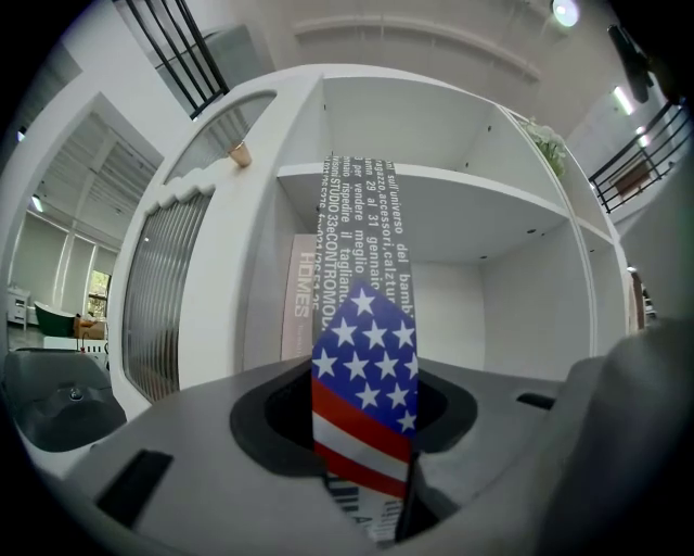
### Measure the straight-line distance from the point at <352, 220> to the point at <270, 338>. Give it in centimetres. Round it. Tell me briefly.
About 13 cm.

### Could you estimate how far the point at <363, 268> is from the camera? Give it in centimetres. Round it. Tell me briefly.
About 8 cm from the camera.

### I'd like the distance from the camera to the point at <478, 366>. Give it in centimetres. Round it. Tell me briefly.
I'd estimate 29 cm.

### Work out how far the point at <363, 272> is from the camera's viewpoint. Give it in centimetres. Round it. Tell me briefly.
It's roughly 7 cm from the lens.

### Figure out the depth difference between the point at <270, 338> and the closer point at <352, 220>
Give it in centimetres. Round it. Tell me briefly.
5 cm, approximately.

